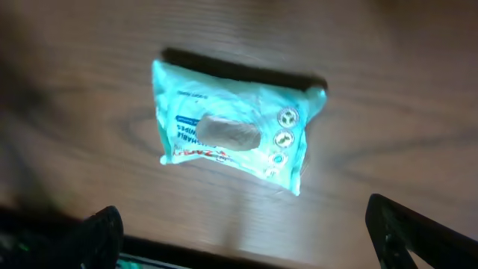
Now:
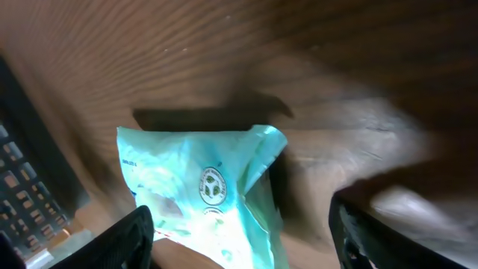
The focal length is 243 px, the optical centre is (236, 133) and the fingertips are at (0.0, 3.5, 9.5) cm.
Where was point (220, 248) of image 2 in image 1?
[275, 155]
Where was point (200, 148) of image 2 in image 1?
[277, 94]
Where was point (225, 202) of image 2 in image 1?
[296, 127]
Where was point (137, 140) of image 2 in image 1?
[199, 77]
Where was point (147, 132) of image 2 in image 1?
[200, 73]
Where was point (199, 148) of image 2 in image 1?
[276, 94]
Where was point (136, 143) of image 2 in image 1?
[200, 80]
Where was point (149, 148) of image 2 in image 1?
[222, 87]
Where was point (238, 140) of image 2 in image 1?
[306, 94]
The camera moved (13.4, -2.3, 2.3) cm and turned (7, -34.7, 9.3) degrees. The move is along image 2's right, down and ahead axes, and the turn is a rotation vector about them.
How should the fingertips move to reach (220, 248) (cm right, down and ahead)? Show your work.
Match in image 1: (275, 155)
Lens distortion: small
Corrected for the turn = (275, 155) rotated by (-7, 34.7, -9.3) degrees = (480, 176)
Shift in x = 480 − 220 = 260 px
Pixels from centre = 480 − 236 = 244 px
Depth = (focal length × move right − pixels from centre × move ahead) / shift = (243 × 13.4 − 244 × 2.3) / 260 = (3256.2 − 561.2) / 260 = 2695 / 260 = 10.4 cm
Right of the camera = (x − centre x) × depth / focal length = (220 − 236) × 10.4 / 243 = -0.7 cm
Down from the camera = (y − centre y) × depth / focal length = (248 − 133) × 10.4 / 243 = 4.9 cm
Offset = (right, down, depth) − fingertips = (-0.7, 4.9, 10.4) − (0.0, 3.5, 9.5) = (-0.7, 1.4, 0.9) cm
Would closing now pinch that exact spot? maybe
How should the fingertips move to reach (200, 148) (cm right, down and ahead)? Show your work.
Match in image 1: (277, 94)
Lens distortion: small
Corrected for the turn = (277, 94) rotated by (-7, 34.7, -9.3) degrees = (461, 93)
Shift in x = 461 − 200 = 261 px
Pixels from centre = 461 − 236 = 225 px
Depth = (focal length × move right − pixels from centre × move ahead) / shift = (243 × 13.4 − 225 × 2.3) / 261 = (3256.2 − 517.5) / 261 = 2738.7 / 261 = 10.5 cm
Right of the camera = (x − centre x) × depth / focal length = (200 − 236) × 10.5 / 243 = -1.6 cm
Down from the camera = (y − centre y) × depth / focal length = (148 − 133) × 10.5 / 243 = 0.6 cm
Offset = (right, down, depth) − fingertips = (-1.6, 0.6, 10.5) − (0.0, 3.5, 9.5) = (-1.6, -2.9, 1.0) cm
Would closing now pinch that exact spot? no
